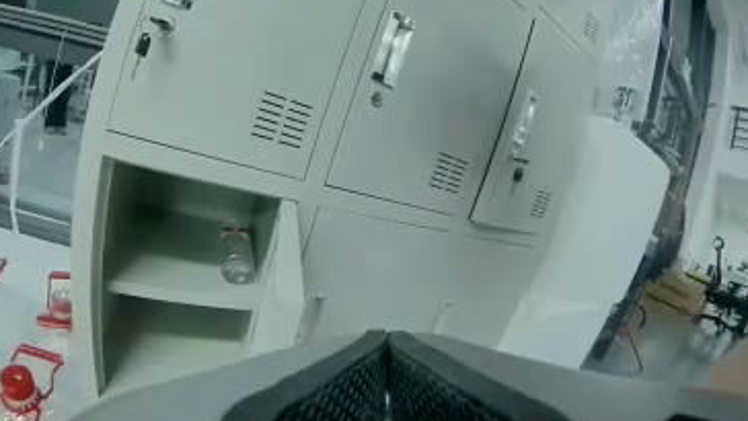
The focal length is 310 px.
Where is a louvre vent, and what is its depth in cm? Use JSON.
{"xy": [284, 118], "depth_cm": 39.6}
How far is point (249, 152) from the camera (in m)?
0.386
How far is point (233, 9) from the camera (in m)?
0.334
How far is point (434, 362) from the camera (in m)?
0.080
